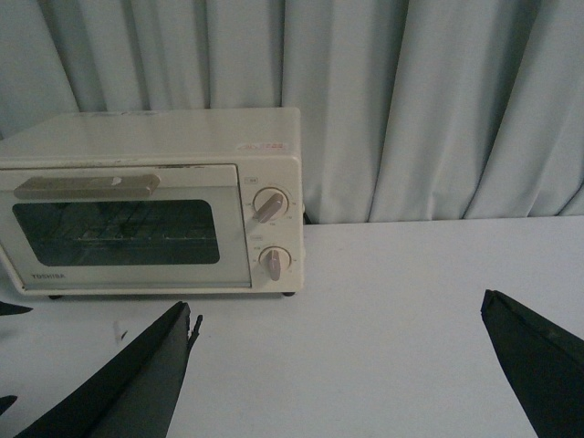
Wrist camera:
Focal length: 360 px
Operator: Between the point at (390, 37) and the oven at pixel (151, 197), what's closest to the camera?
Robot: oven at pixel (151, 197)
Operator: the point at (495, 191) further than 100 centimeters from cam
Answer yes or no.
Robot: No
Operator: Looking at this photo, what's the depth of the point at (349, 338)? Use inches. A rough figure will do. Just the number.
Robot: 16
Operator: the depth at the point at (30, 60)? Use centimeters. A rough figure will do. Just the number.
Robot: 48
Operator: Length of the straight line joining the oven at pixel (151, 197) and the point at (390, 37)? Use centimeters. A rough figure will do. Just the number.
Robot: 35
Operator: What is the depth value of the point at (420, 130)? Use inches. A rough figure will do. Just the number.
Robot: 20
